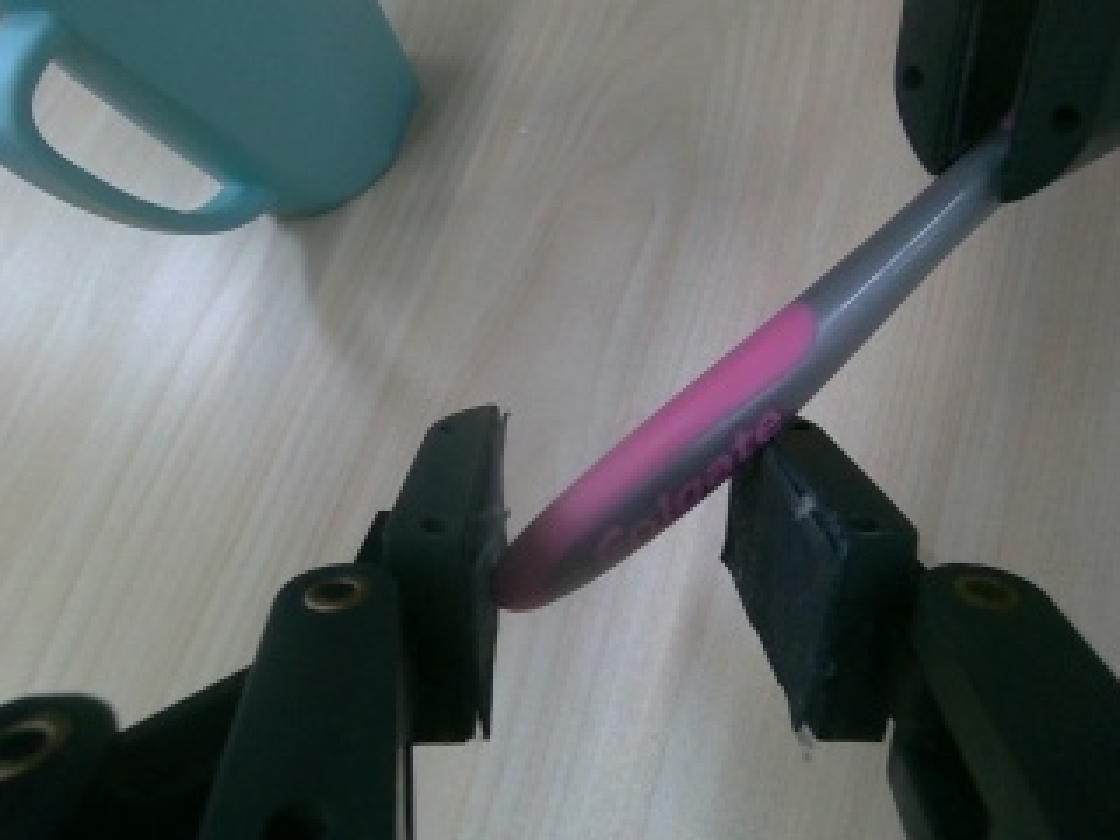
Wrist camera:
If this picture were projected onto a screen, which side would the teal mug be on for the audience in front: right or left?
A. left
B. right
Answer: A. left
For someone standing behind the camera and looking the same way, is the teal mug to their left or right?
A. left
B. right
Answer: A. left
